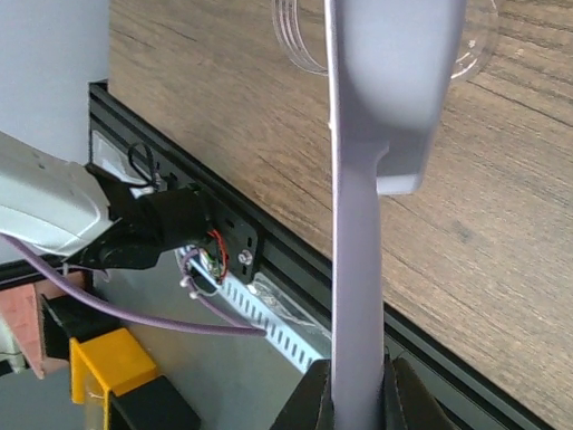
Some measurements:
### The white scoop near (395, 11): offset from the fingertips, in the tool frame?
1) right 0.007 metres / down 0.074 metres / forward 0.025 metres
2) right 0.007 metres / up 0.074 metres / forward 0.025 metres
2)

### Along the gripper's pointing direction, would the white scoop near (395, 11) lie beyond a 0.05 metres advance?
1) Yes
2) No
2)

